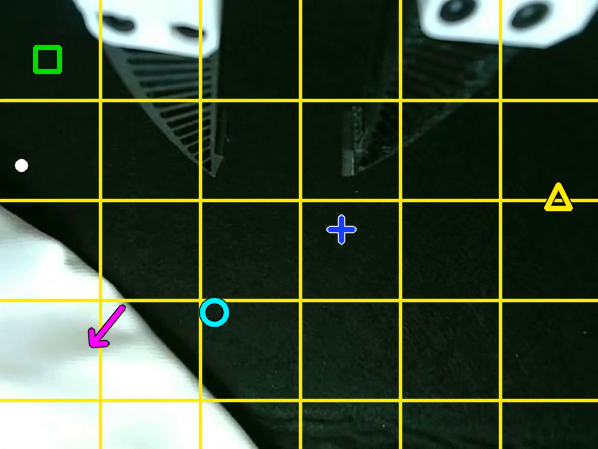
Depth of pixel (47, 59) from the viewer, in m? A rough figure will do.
Looks like 0.20 m.

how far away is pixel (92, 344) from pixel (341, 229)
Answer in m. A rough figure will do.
It comes to 0.13 m.

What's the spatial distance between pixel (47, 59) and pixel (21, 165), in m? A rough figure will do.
approx 0.05 m

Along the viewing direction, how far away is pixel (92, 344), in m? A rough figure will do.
It's 0.20 m away.

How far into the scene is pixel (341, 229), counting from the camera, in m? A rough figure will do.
I'd say 0.21 m.

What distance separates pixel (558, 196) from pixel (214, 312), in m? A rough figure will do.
Best guess: 0.19 m.

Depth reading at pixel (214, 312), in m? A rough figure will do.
About 0.21 m from the camera.

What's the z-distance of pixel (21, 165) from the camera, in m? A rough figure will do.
Close to 0.20 m.

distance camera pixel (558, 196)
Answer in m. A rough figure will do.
0.23 m from the camera.

